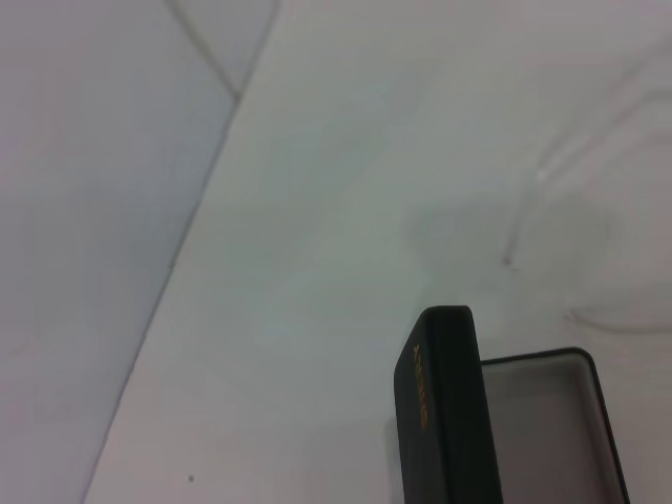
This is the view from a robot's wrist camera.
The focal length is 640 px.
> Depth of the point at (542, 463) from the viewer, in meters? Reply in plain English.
The point at (542, 463) sits 0.283 meters from the camera.
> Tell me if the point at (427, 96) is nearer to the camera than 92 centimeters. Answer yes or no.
Yes.
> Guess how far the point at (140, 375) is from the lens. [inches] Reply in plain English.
The range from the camera to the point at (140, 375) is 15.9 inches.
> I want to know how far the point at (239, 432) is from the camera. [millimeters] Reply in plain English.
The distance from the camera to the point at (239, 432) is 358 millimeters.
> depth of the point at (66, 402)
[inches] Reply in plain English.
Relative to the camera, the point at (66, 402) sits at a depth of 14.3 inches.
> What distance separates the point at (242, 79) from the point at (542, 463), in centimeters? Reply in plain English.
Between the point at (242, 79) and the point at (542, 463), the distance is 34.4 centimeters.
